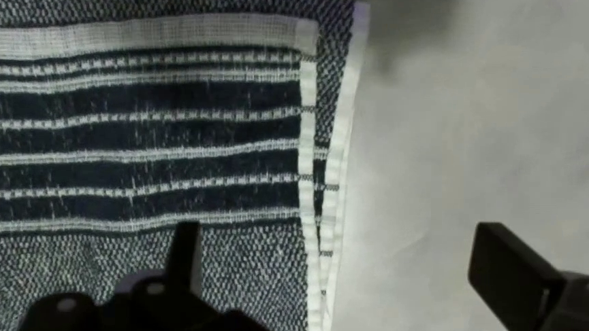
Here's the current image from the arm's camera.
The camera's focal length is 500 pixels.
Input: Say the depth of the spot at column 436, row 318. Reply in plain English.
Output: In this image, the depth of the spot at column 436, row 318 is roughly 31.5 cm.
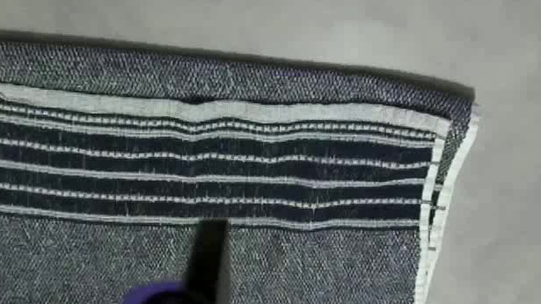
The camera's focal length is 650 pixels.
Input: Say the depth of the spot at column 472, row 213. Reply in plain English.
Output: In this image, the depth of the spot at column 472, row 213 is roughly 54.7 cm.
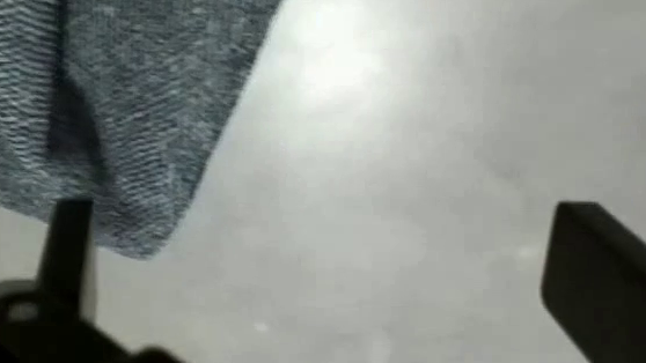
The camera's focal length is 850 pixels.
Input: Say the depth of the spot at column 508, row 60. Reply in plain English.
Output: In this image, the depth of the spot at column 508, row 60 is roughly 35.8 cm.
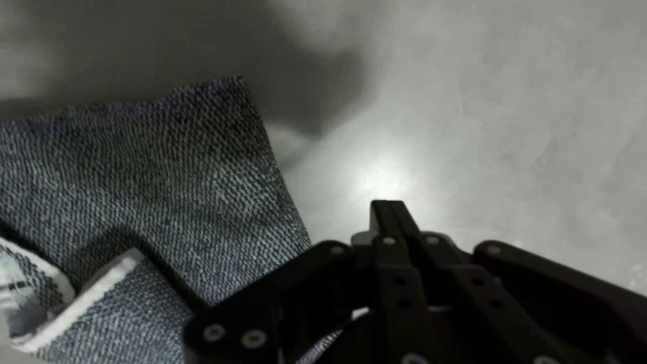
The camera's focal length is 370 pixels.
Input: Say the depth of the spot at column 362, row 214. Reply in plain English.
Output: In this image, the depth of the spot at column 362, row 214 is roughly 27.6 cm.
